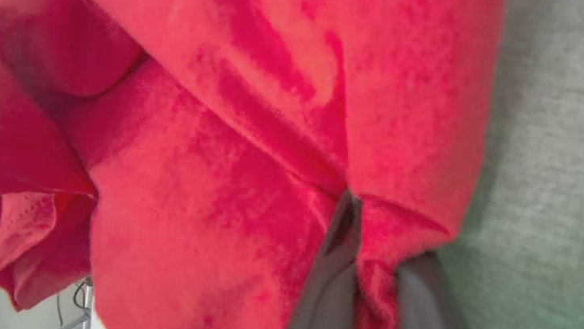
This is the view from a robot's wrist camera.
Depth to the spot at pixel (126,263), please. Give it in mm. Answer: 138
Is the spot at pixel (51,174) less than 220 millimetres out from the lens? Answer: yes
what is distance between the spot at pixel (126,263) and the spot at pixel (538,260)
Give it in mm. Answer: 123
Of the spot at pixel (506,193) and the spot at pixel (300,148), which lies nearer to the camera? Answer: spot at pixel (506,193)
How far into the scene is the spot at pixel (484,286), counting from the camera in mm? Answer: 77
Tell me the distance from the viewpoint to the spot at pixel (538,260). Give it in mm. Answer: 68
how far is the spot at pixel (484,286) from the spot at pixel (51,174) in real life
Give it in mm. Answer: 142
